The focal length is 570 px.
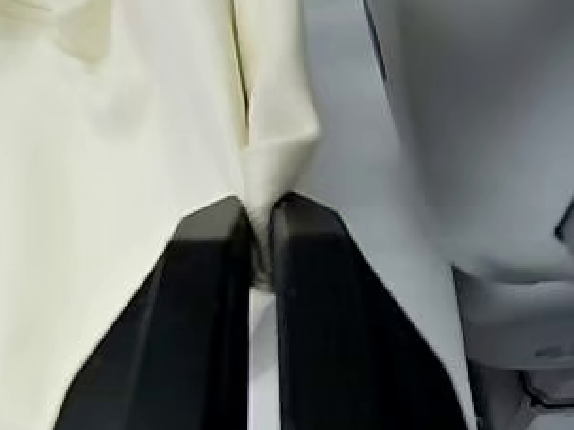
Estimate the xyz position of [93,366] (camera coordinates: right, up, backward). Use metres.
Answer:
(-0.021, -0.017, -0.064)

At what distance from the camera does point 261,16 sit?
0.326 feet

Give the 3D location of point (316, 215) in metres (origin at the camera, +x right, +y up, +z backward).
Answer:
(0.004, 0.000, -0.080)

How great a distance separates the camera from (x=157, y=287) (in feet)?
0.229

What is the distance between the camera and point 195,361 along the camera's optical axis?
6.1cm

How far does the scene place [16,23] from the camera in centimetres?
32.1

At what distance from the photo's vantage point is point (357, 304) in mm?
67

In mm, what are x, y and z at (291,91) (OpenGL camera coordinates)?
(1, 20, -93)

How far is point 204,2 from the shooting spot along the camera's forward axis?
110 mm

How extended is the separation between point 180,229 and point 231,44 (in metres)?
0.042

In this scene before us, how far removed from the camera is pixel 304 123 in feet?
0.301

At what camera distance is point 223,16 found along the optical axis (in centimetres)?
10.7

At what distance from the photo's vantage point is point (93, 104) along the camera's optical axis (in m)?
0.287
